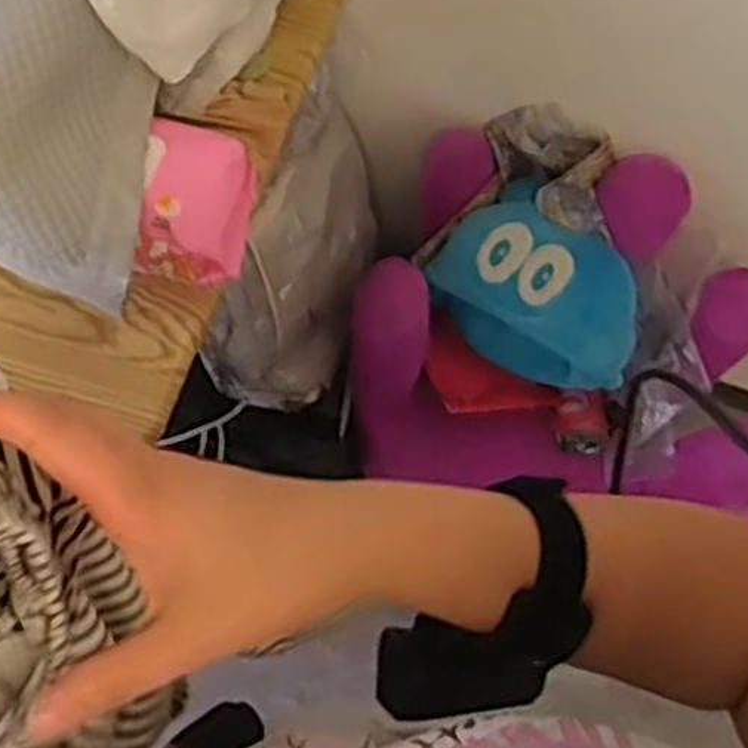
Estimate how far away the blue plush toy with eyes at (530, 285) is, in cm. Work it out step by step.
Endpoints: (444, 241), (625, 379)
Actual size ≈ 27.5 cm
Size in the image = √((625 - 444)² + (379 - 241)²) = 228 px
Focal length ≈ 1000 px
Depth = focal length · actual size / size in the image = 1000 · 27.5 / 228 = 120.6 cm
